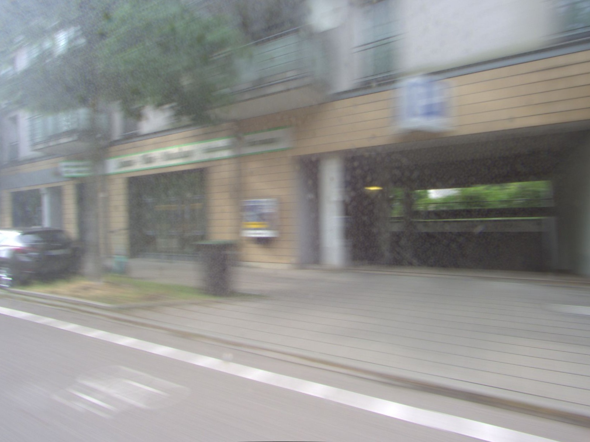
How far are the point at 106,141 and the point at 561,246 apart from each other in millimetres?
17452

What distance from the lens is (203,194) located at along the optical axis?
470 inches

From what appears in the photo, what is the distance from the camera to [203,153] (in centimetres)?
1135

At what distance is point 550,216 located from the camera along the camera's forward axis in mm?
14430

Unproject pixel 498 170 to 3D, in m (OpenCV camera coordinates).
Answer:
(8.26, -1.97, 15.10)

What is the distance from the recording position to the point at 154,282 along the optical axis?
798 centimetres

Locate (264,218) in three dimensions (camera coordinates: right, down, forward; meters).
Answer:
(-0.83, -0.06, 9.91)

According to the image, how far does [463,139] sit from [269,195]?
4.98 metres

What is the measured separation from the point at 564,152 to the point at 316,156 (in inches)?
328

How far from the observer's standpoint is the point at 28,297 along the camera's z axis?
24.2 ft

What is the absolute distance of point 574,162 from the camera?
35.8 feet

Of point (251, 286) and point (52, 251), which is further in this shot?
point (52, 251)

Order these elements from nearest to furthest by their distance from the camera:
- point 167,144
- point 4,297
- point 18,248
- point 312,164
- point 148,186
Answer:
1. point 4,297
2. point 18,248
3. point 312,164
4. point 167,144
5. point 148,186

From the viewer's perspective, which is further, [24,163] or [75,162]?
[24,163]

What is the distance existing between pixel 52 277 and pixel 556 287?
1210 centimetres

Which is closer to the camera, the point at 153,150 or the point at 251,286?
the point at 251,286

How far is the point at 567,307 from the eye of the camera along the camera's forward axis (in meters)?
5.73

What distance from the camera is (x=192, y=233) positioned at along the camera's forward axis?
1220cm

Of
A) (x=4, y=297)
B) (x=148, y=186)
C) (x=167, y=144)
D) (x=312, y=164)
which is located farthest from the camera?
(x=148, y=186)

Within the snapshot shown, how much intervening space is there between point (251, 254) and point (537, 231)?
598 inches

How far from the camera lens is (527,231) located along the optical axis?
18.4m

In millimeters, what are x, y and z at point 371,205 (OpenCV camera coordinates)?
(3327, -641, 15860)

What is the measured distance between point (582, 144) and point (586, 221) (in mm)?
1855
